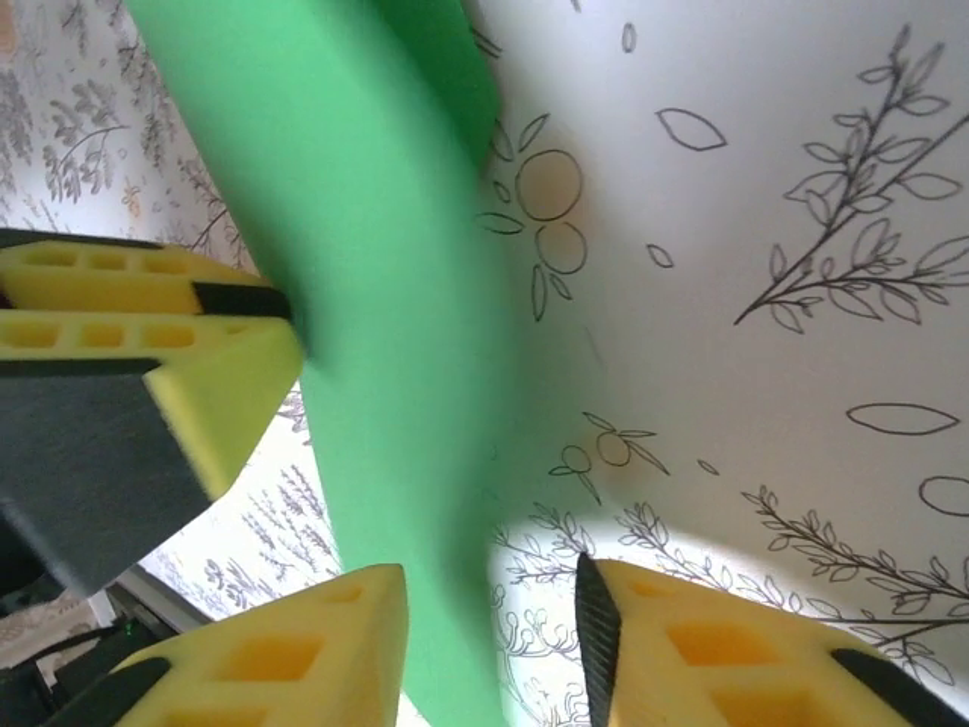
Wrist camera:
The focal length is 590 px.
Operator: How far off is the green paper near x=335, y=155 from the hand's fingertips in millimeters? Format: JSON
Robot: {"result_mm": 90}
